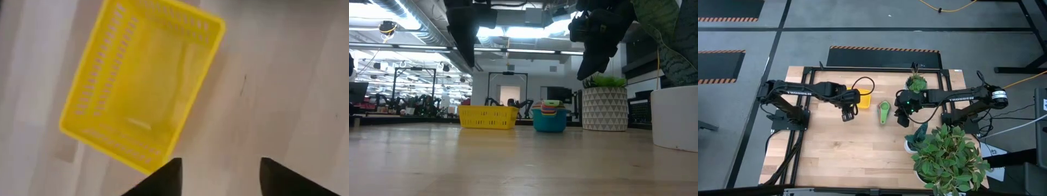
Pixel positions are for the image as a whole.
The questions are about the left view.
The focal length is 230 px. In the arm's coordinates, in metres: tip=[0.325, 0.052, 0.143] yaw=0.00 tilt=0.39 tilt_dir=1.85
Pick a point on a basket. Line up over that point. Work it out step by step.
Basket: at (143, 91)
Going straight down, the gripper lands at: (223, 147)
Gap right in the picture ~ -0.093 m
Gap up in the picture ~ 0.064 m
Picture right, in the arm's axes = (cos(yaw), sin(yaw)) = (cos(0.00), sin(0.00)) = (1.000, 0.000)
Picture up, in the arm's axes = (-sin(yaw), cos(yaw)) = (0.000, 1.000)
Move = gap right * picture right + gap up * picture up = -0.093 * (1.000, 0.000) + 0.064 * (0.000, 1.000) = (-0.093, 0.064) m
New position = tip + move = (0.325, 0.052) + (-0.093, 0.064) = (0.232, 0.116) m
Length of the move = sqrt((-0.093)**2 + 0.064**2) = 0.113 m
Lined up before the move (within 0.02 m)? 0.113 >= 0.02, so no
